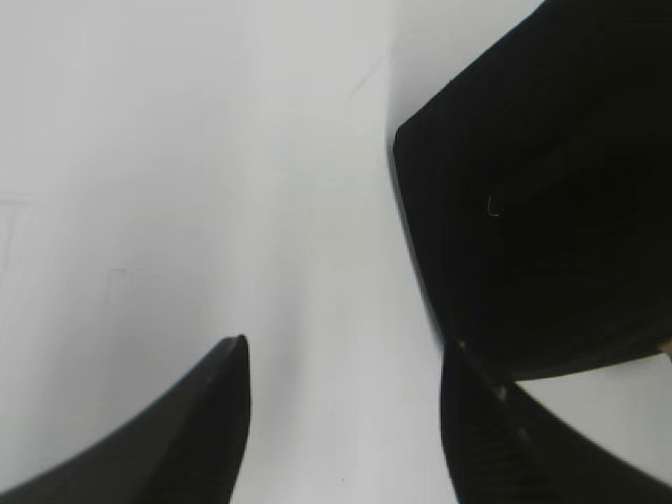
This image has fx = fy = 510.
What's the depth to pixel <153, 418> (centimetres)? 8.1 cm.
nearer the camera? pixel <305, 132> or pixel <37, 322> Pixel <37, 322>.
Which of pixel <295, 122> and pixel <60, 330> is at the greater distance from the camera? Pixel <295, 122>.
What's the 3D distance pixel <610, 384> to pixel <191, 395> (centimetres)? 28.1 cm.
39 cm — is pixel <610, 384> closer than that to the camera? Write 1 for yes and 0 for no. 1
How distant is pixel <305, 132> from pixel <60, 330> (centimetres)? 17.2 cm.
